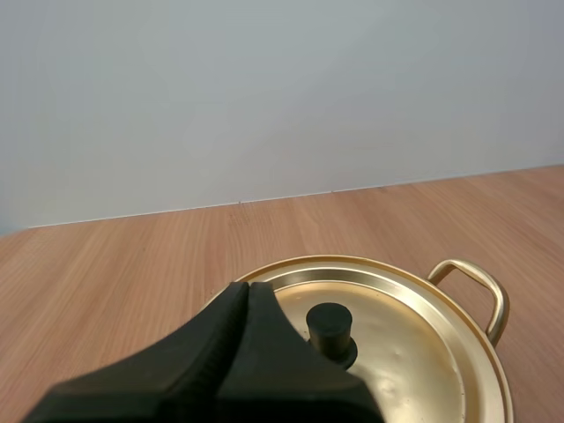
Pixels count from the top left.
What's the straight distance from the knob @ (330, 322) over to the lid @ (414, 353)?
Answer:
Estimated: 5.8 centimeters.
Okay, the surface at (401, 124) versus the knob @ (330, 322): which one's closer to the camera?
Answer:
That would be the knob @ (330, 322).
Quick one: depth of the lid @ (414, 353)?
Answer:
The camera is 19.0 centimeters from the lid @ (414, 353).
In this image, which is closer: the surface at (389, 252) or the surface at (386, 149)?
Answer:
I'd say the surface at (389, 252).
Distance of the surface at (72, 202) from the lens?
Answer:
The depth is 46.3 centimeters.
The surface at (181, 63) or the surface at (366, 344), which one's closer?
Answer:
The surface at (366, 344) is closer.
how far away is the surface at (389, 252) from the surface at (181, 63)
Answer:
They're about 31.9 centimeters apart.
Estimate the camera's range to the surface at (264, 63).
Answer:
Somewhere near 40.7 centimeters.
